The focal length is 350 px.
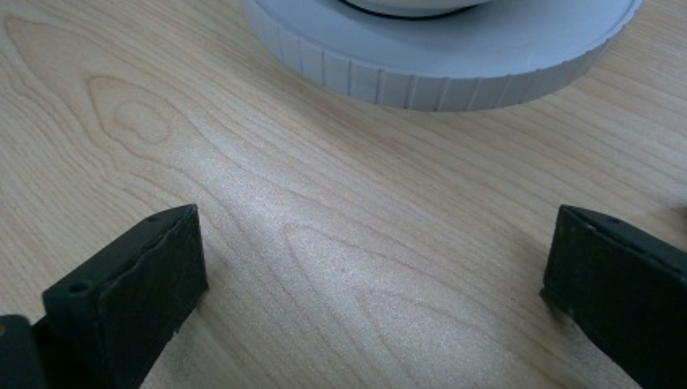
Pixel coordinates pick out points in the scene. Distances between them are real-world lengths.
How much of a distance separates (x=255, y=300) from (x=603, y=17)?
148mm

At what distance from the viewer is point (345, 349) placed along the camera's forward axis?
8.7cm

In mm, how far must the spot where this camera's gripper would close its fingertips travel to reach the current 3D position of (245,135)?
49

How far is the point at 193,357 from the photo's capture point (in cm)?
8.7

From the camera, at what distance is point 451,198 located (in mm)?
106

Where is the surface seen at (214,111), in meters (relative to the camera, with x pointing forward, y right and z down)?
(0.122, -0.045, -0.029)

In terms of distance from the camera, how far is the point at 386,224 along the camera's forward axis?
103 millimetres

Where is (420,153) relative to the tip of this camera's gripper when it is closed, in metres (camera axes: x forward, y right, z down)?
(0.001, 0.016, -0.020)

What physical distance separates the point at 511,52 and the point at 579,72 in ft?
0.099

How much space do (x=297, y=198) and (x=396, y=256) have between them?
0.034 meters

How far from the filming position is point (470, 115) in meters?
0.121

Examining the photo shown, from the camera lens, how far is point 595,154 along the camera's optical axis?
0.113 m

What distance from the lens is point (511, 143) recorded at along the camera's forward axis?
11.5cm

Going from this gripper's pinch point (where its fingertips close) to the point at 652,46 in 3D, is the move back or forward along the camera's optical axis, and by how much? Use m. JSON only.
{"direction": "forward", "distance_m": 0.023}

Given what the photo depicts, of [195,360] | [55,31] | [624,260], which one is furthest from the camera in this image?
[55,31]

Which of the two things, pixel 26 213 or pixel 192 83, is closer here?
pixel 26 213

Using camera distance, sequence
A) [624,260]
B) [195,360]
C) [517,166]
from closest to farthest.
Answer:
[624,260]
[195,360]
[517,166]

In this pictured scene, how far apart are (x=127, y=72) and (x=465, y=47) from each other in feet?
0.402

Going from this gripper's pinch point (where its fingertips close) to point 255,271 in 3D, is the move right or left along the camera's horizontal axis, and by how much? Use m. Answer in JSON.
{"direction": "left", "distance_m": 0.033}

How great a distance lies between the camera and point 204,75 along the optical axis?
13.0cm

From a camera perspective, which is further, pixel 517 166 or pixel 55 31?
pixel 55 31

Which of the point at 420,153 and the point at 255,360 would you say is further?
the point at 420,153

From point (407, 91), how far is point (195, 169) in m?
0.073

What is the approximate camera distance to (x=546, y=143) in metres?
0.115

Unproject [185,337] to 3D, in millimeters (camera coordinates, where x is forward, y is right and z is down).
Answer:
(89, -40, 36)

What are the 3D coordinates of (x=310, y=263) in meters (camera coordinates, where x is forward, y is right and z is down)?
(0.097, -0.009, 0.019)

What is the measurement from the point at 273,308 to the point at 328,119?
6.4cm
